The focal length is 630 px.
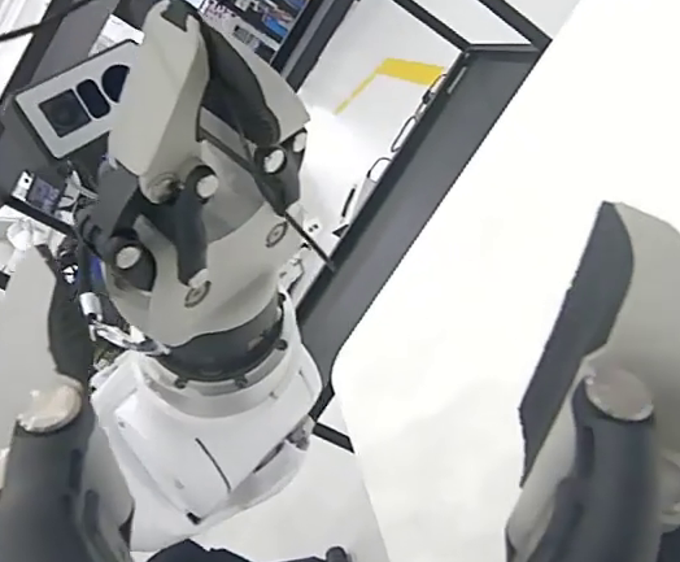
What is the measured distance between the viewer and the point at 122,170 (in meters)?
0.181

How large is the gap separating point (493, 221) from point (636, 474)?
472 mm

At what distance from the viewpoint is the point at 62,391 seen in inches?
3.50

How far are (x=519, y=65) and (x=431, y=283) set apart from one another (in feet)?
1.909

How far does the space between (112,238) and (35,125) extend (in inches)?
3.80

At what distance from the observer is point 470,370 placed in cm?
47.7

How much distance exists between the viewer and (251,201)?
0.215 m

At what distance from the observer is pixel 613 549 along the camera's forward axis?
0.068 meters

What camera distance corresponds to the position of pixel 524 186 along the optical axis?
512 mm

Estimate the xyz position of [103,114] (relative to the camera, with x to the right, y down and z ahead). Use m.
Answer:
(-0.104, -0.071, 0.266)

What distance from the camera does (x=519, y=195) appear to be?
1.685 feet

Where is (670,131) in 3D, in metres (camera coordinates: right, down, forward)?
(0.215, -0.095, 0.396)

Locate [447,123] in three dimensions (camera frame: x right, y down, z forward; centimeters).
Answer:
(19.3, -28.3, 113.1)

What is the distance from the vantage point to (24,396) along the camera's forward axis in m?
0.090

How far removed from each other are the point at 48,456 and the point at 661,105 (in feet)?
1.445

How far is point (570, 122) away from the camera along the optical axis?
495mm
